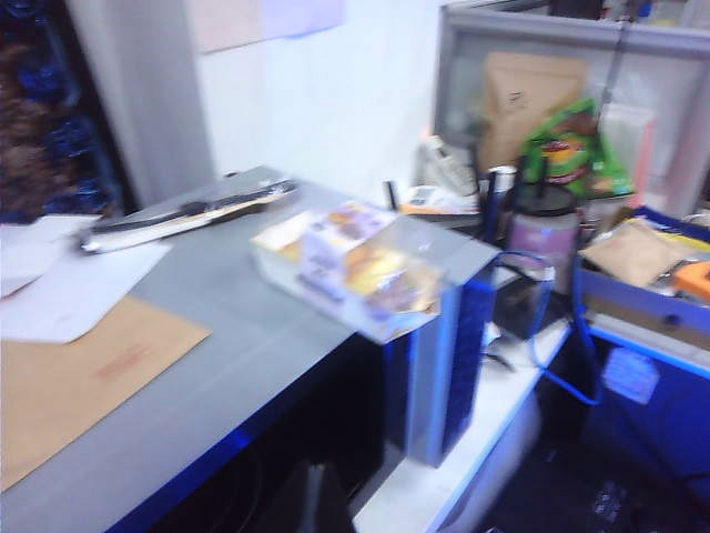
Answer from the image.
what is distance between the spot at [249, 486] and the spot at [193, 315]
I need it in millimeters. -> Roughly 222 mm
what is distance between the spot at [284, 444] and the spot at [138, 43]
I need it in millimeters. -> Roughly 556 mm
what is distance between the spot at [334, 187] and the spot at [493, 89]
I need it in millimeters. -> Roughly 445 mm
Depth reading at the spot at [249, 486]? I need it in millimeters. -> Roughly 496 mm
